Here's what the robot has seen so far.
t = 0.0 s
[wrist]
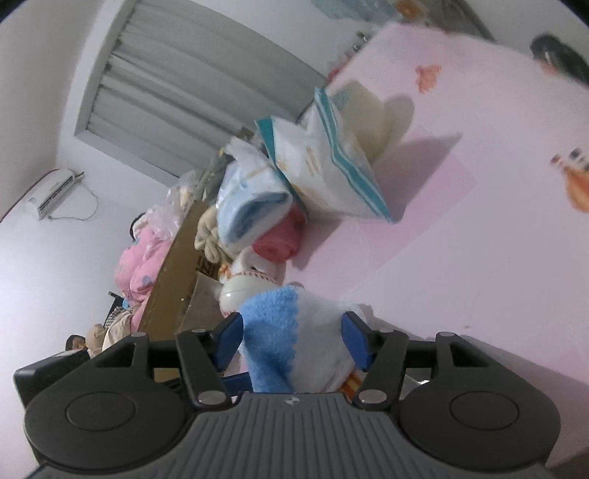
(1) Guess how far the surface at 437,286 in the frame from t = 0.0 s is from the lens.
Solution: approximately 0.128 metres
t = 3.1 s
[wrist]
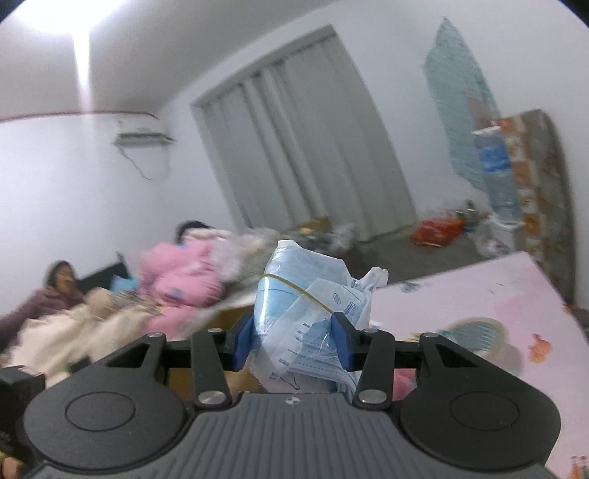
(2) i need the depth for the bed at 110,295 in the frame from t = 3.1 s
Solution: approximately 0.663 metres
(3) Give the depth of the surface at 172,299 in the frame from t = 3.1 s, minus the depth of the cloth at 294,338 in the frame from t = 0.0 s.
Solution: 0.748 metres
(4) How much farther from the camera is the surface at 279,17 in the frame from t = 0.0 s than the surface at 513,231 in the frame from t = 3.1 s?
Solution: 1.021 metres
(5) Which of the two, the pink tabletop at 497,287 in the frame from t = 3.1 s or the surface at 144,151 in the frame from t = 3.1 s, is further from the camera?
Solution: the surface at 144,151 in the frame from t = 3.1 s
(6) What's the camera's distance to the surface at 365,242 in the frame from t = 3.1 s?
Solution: approximately 2.975 metres
